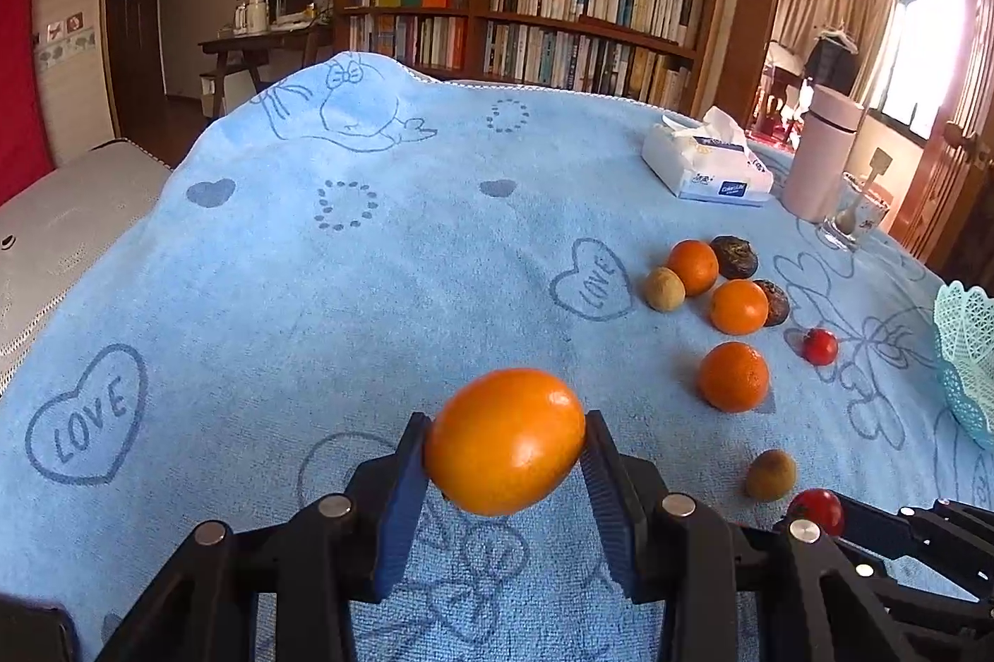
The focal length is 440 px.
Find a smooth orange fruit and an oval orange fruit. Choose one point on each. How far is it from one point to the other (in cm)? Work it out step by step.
Smooth orange fruit: at (508, 437), depth ≈ 9.8 cm
Oval orange fruit: at (740, 306), depth ≈ 24.8 cm
Gap across the image ≈ 15.1 cm
Depth gap = 24.8 − 9.8 = 15.0 cm
Total distance = √(gap across the image² + depth gap²) = √(15.1² + 15.0²) = 21.3 cm
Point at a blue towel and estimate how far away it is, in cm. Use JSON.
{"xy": [378, 236], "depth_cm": 28.5}
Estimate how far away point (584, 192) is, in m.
0.36
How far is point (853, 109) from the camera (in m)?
0.32
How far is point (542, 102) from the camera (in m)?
0.49
